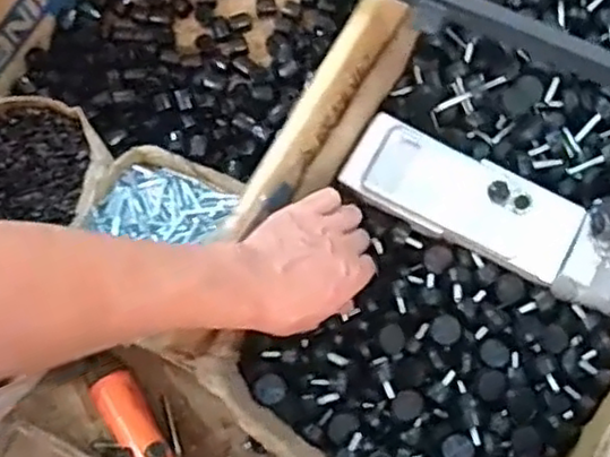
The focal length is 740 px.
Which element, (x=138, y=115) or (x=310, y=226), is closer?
(x=310, y=226)

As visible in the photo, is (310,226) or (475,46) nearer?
(310,226)

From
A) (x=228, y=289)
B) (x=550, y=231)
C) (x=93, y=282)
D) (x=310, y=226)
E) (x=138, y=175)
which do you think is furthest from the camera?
(x=138, y=175)

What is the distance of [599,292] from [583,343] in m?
0.05

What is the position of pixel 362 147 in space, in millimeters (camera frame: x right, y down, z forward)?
(58, -78, 717)

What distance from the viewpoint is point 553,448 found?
0.63m

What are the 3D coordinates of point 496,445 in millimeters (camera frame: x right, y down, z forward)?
(172, 195, 648)

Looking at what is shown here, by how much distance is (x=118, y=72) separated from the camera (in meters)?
0.82

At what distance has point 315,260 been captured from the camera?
1.904ft

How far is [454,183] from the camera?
27.63 inches

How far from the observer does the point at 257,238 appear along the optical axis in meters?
0.60

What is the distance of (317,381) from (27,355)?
300 millimetres

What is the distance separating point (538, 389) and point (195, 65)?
0.49 m

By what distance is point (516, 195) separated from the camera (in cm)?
68.2

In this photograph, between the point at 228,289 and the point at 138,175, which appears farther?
the point at 138,175

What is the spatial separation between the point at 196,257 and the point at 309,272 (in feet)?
0.31

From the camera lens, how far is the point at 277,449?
1.941ft

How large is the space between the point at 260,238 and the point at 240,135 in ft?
0.74

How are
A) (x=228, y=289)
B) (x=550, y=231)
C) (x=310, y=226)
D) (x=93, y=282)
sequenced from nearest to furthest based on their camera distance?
(x=93, y=282), (x=228, y=289), (x=310, y=226), (x=550, y=231)

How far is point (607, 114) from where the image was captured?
0.71m

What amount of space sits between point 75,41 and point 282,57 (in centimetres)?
22.3

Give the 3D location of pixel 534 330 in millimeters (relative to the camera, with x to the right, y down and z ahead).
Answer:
(209, 93, 653)

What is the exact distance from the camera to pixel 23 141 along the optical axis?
77.0 centimetres
